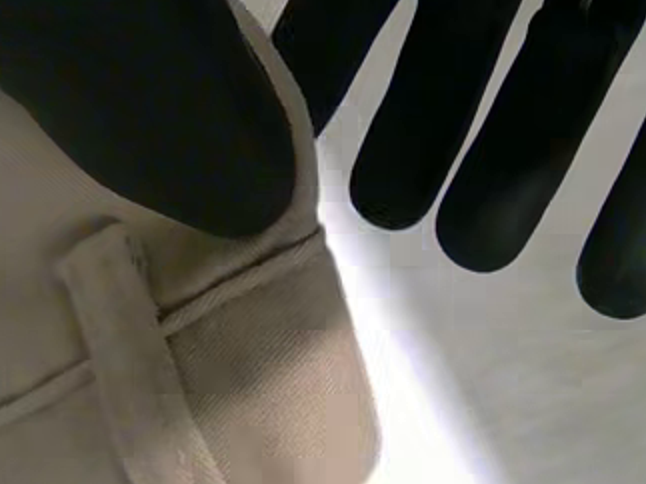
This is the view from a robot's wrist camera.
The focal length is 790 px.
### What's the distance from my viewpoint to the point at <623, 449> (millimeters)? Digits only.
630

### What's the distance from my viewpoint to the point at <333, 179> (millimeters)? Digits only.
719

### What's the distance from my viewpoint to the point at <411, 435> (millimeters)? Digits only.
599

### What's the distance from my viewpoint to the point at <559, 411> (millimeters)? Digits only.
652

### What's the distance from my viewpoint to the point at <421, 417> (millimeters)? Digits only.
631

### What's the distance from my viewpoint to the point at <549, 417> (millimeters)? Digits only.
657

